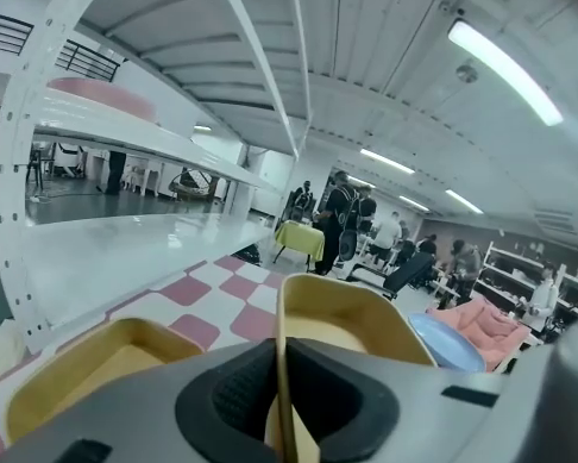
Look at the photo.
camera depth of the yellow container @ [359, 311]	16.2 cm.
